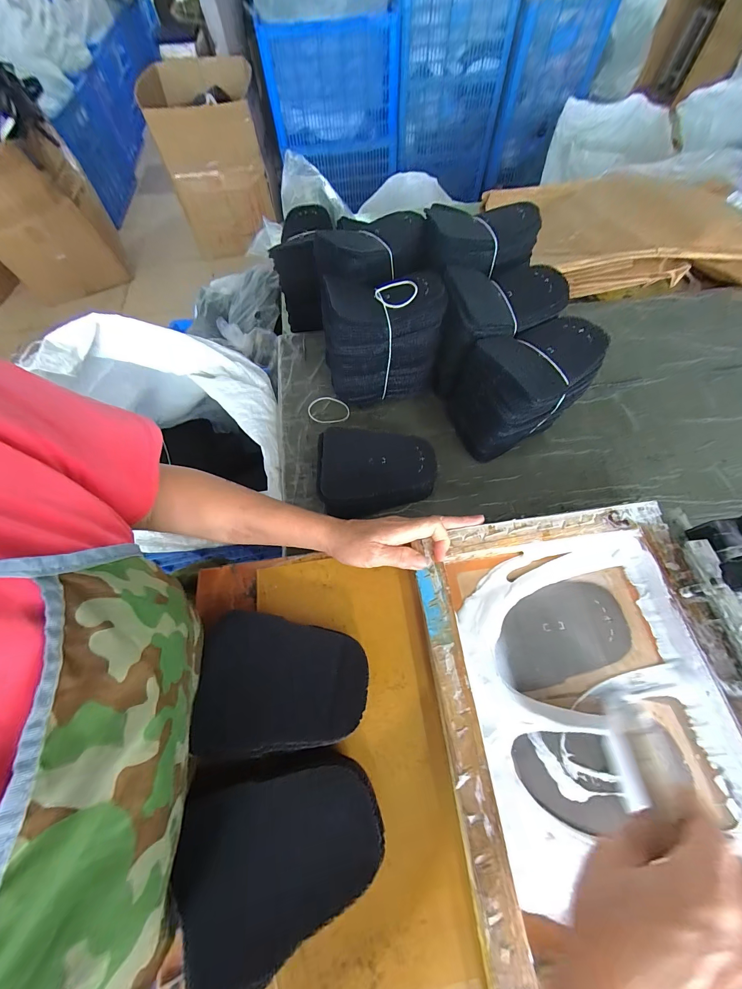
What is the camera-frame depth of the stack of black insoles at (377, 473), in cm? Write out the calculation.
Edges: (316, 472), (437, 472)
Actual size across the line of sight ≈ 15.9 cm
Size in pixels = 437 − 316 = 121 px
Focal length ≈ 330 px
Distance = focal length × actual size / size in pixels = 330 × 15.9 / 121 = 43.4 cm
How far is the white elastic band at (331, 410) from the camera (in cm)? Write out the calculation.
Edges: (307, 411), (350, 411)
Actual size across the line of sight ≈ 6.7 cm
Size in pixels = 350 − 307 = 43 px
Distance = focal length × actual size / size in pixels = 330 × 6.7 / 43 = 51.4 cm
